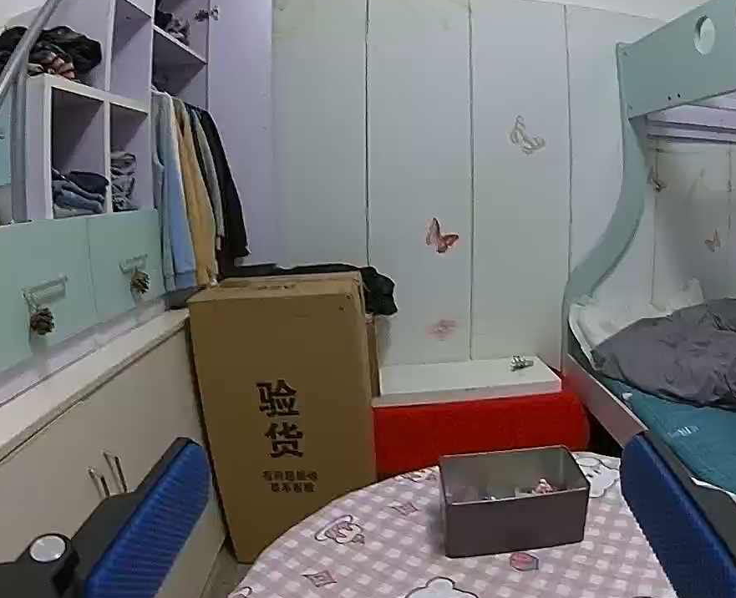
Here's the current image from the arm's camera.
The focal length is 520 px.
Distance of the grey open-topped jewelry box near (x=513, y=503) relative to point (x=348, y=21)? [feet]
Answer: Best guess: 6.0 feet.
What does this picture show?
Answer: It shows a bedroom seen from between two blue gripper fingers, with a grey open box on a cloth-covered table, a large cardboard box, open shelves of clothes and a bunk-style bed.
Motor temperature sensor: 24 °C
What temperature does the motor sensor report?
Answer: The motor sensor reports 24 °C.
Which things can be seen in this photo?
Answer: There is a tall cardboard box, a grey open box on a round table with a checked cloth, hanging clothes, shelves, cabinets, a bed and butterfly decorations on the wall.
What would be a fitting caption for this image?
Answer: Gripper facing a table in a cluttered bedroom
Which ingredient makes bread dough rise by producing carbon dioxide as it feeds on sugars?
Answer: Yeast makes bread dough rise.
